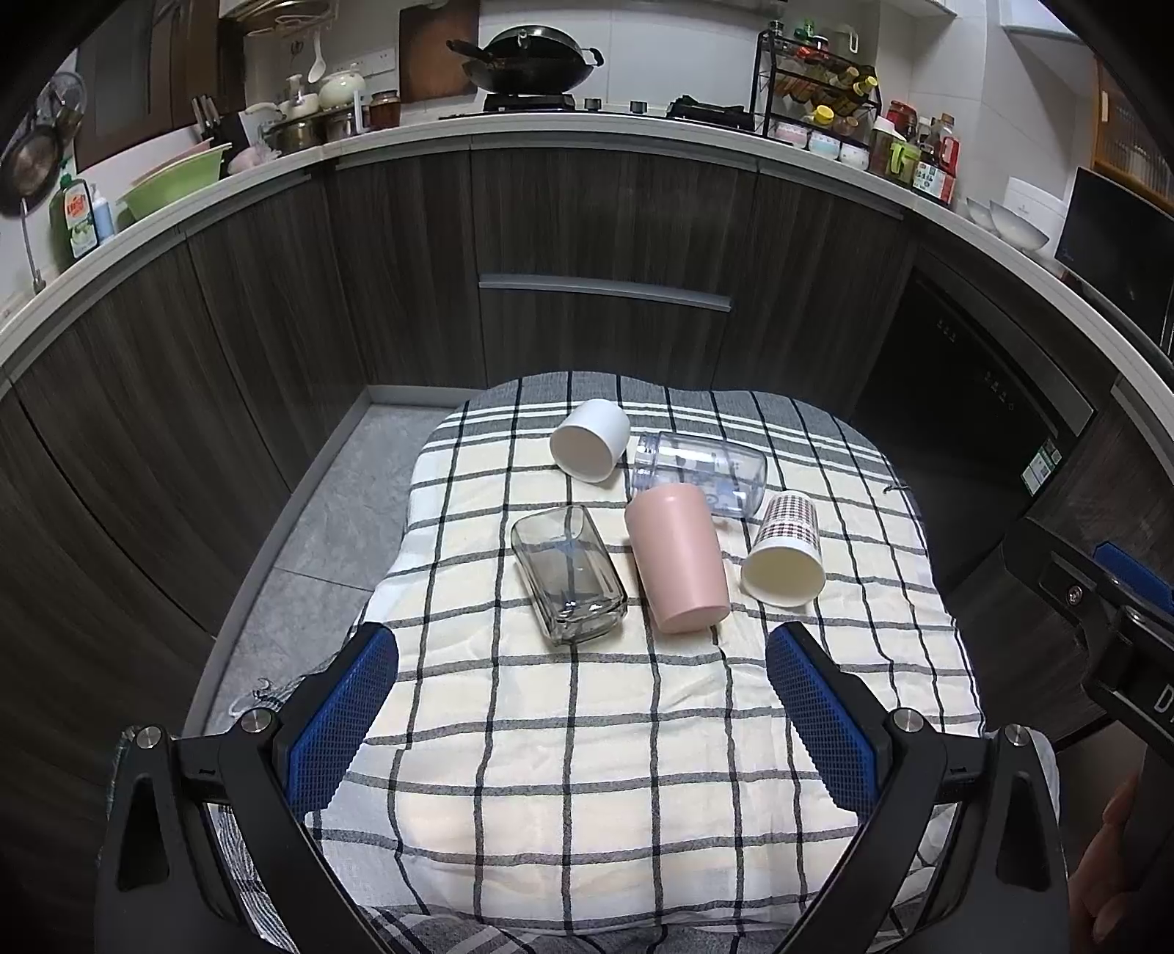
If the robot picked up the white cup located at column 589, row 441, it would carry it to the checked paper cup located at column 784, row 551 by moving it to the right in the frame.
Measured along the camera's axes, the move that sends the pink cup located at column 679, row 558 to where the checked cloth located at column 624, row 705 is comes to 43 mm left, 110 mm down and 24 mm back.
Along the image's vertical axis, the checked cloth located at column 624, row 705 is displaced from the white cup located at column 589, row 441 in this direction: down.
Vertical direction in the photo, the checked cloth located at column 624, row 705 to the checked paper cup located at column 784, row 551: up.
